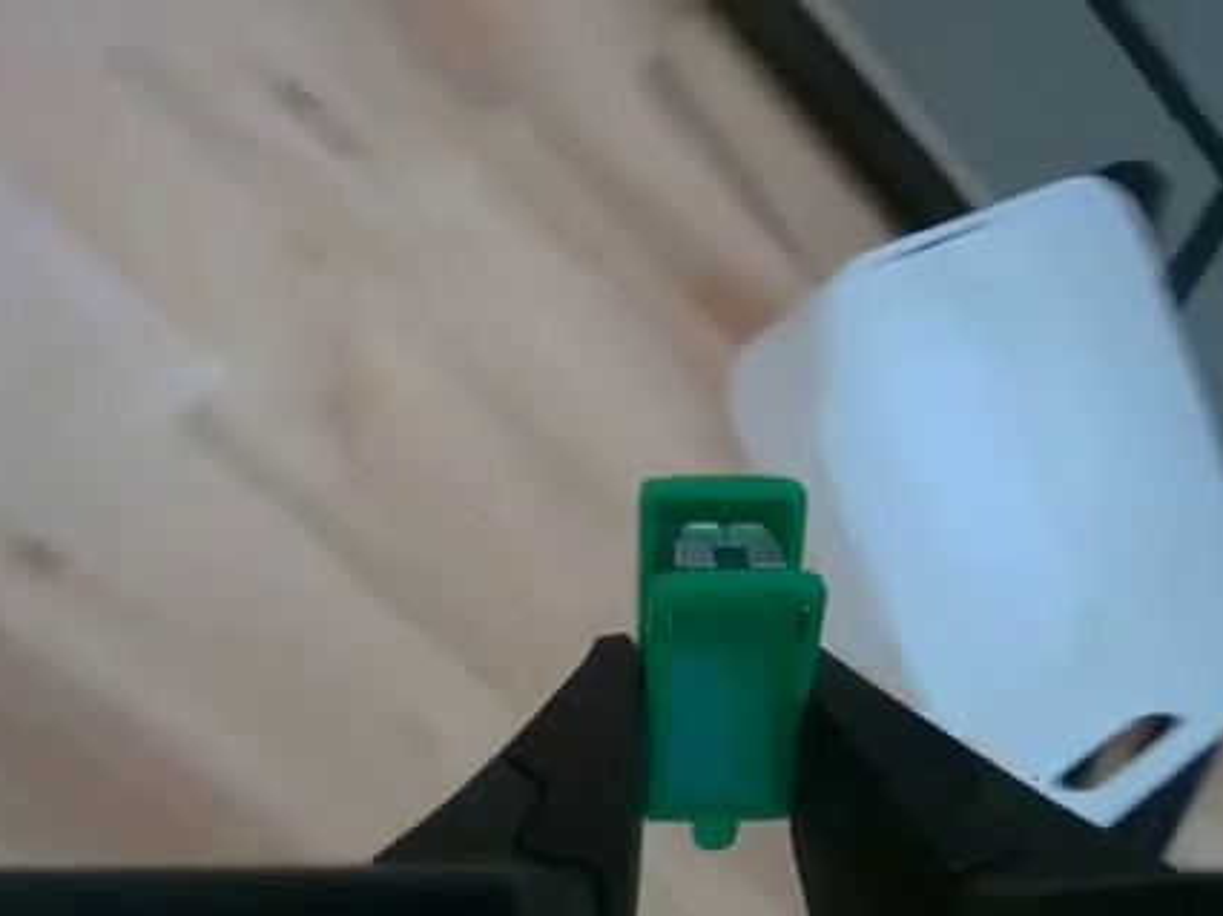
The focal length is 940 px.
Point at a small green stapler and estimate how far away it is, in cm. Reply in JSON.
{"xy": [722, 667], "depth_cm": 9.2}
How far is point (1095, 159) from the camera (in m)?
1.616
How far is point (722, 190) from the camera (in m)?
0.355
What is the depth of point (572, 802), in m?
0.068
